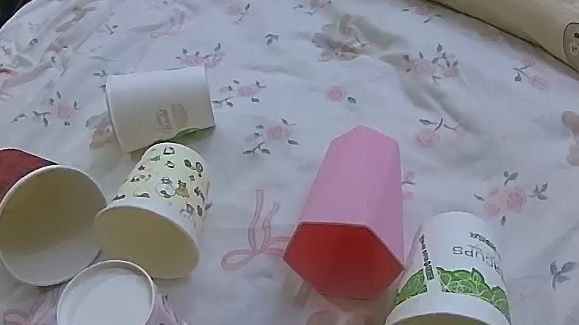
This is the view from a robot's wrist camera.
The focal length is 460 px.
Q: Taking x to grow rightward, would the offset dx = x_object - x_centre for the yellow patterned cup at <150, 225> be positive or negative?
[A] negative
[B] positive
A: A
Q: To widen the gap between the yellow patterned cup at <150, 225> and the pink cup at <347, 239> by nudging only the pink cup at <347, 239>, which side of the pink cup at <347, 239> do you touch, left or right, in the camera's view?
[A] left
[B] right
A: A
